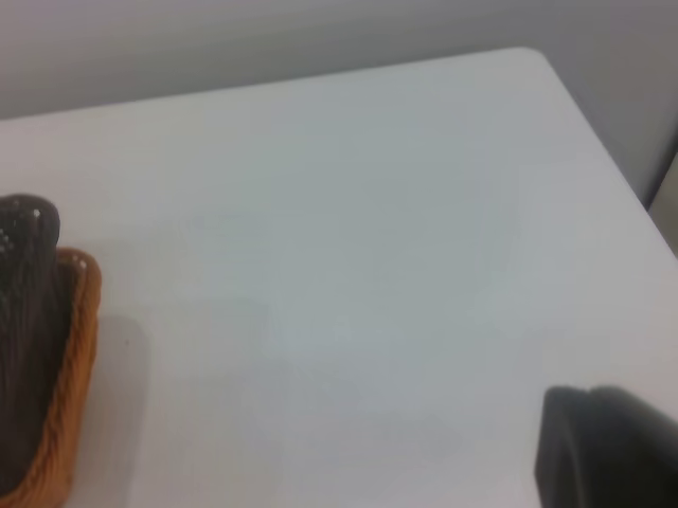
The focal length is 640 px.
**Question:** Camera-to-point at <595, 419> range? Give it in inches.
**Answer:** Roughly 4.3 inches.

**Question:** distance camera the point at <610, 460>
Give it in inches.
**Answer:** Roughly 3.8 inches.

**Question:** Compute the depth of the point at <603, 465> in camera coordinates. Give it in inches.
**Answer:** Roughly 3.7 inches.

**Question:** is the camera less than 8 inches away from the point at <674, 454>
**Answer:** Yes.

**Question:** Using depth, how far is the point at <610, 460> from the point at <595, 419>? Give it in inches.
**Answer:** Roughly 0.5 inches.

